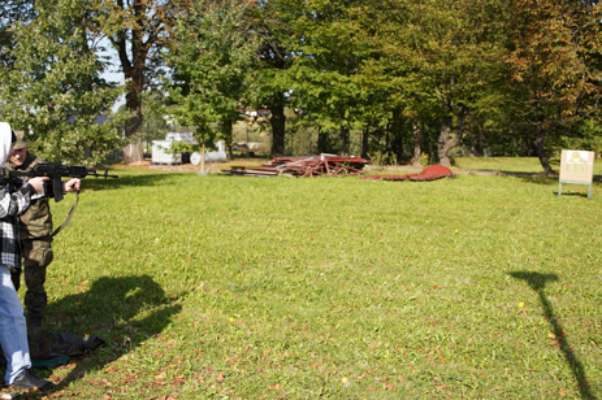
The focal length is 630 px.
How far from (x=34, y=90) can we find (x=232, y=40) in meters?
9.80

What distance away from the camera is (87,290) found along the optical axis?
776 centimetres

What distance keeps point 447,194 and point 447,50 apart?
12.8 metres

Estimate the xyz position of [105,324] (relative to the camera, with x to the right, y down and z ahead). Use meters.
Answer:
(-2.11, 1.35, 6.59)

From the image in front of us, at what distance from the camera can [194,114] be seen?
2481cm

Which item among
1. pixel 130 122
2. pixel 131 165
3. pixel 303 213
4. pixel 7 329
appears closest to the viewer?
pixel 7 329

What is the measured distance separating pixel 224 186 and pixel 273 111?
19.0 metres

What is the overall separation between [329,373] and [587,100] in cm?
2189

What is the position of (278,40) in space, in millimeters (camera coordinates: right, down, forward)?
(-1402, -9539, 37599)

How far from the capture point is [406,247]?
1122 centimetres

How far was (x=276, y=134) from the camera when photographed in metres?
41.4

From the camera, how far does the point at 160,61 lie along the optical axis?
30.7 metres

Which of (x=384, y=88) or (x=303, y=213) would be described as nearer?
(x=303, y=213)

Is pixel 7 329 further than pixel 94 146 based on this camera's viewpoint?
No

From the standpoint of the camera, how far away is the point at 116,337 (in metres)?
6.24

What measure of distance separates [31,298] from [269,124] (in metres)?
37.5

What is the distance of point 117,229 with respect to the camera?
12178 millimetres

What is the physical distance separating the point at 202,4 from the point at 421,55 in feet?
38.6

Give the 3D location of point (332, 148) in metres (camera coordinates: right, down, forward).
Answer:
(2.41, -4.23, 52.26)

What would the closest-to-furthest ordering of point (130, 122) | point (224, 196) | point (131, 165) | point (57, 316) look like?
point (57, 316) < point (224, 196) < point (130, 122) < point (131, 165)

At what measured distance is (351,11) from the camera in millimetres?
33609

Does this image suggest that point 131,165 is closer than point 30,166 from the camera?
No

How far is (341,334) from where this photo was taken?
21.8 feet
